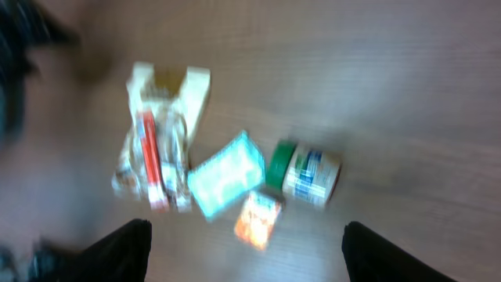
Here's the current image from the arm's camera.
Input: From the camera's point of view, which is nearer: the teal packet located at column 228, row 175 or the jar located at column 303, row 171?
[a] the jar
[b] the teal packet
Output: [a] the jar
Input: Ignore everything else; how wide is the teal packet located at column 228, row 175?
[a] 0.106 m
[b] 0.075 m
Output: [b] 0.075 m
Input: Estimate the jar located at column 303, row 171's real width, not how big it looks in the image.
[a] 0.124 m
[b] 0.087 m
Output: [b] 0.087 m
